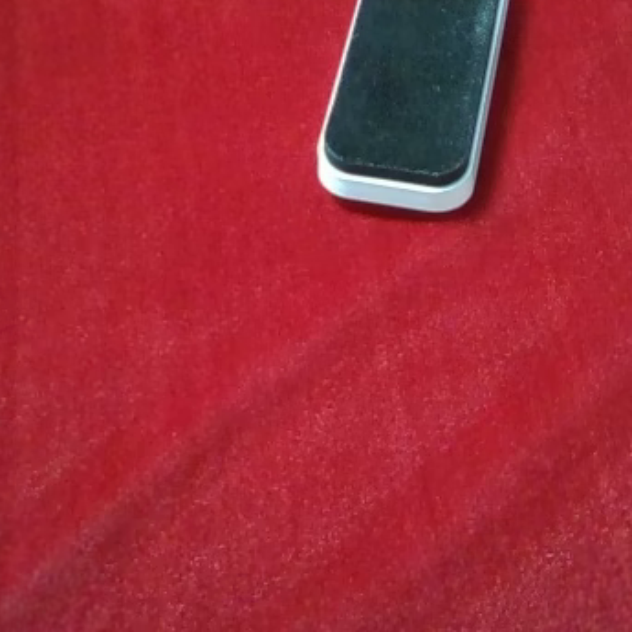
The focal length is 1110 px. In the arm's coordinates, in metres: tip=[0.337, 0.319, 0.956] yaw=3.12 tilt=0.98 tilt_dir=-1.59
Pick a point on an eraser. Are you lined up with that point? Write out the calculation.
Eraser: pixel (416, 65)
Where the gripper would land if lowered straight down: below the picture
Offset right in the picture ≈ 0.023 m
Offset up in the picture ≈ 0.230 m
Picture right, in the arm's axes = (cos(yaw), sin(yaw)) = (cos(3.12), sin(3.12)) = (-1.000, 0.022)
Picture up, in the arm's axes = (-sin(yaw), cos(yaw)) = (-0.022, -1.000)
Move = offset right × picture right + offset up × picture up = 0.023 × (-1.000, 0.022) + 0.230 × (-0.022, -1.000) = (-0.028, -0.229) m
New position = tip + move = (0.337, 0.319) + (-0.028, -0.229) = (0.309, 0.090) m
Distance to move = √((-0.028)² + (-0.229)²) = 0.231 m
Lined up (within 0.02 m)? 0.231 ≥ 0.02, so no
